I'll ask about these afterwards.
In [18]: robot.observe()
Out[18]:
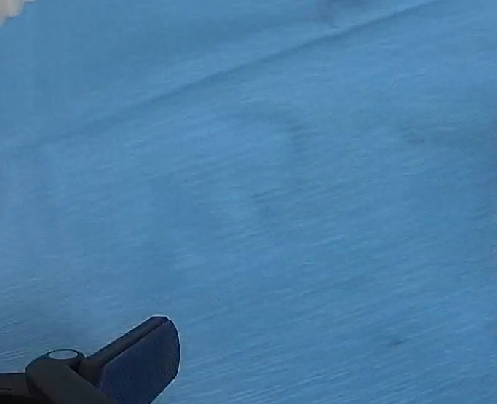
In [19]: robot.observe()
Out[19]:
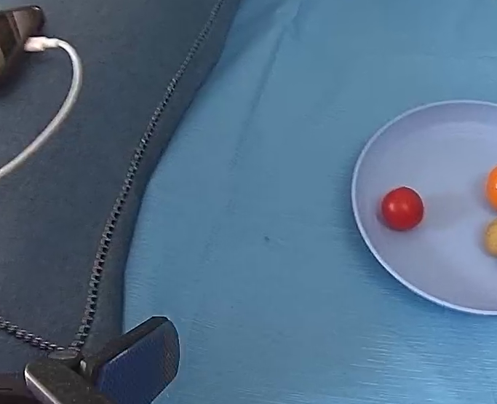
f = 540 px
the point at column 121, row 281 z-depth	37 cm
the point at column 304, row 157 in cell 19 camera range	44 cm
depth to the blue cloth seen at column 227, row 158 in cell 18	23 cm
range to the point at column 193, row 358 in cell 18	20 cm
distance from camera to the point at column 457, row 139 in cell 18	21 cm
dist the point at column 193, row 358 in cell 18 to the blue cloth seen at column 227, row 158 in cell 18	8 cm
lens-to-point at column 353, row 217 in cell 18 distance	21 cm
